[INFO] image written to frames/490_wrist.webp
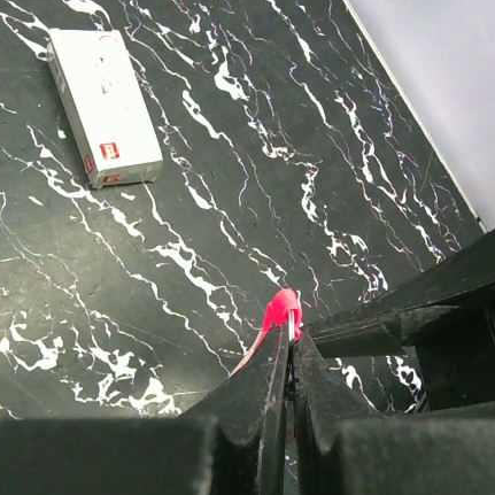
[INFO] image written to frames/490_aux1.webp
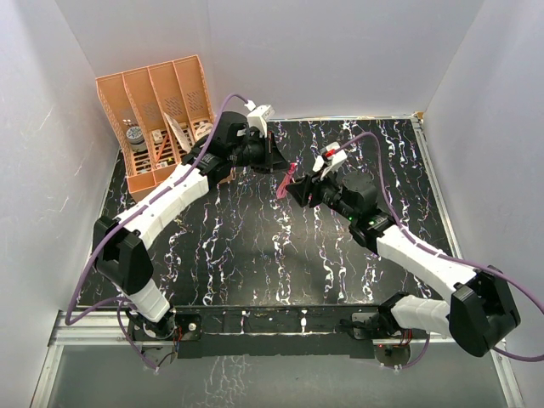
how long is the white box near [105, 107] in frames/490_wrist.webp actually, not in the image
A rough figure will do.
Maybe 12 centimetres.
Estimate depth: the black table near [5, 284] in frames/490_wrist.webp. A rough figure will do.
32 centimetres or so.
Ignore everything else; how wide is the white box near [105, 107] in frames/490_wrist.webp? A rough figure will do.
The white box near [105, 107] in frames/490_wrist.webp: about 6 centimetres.
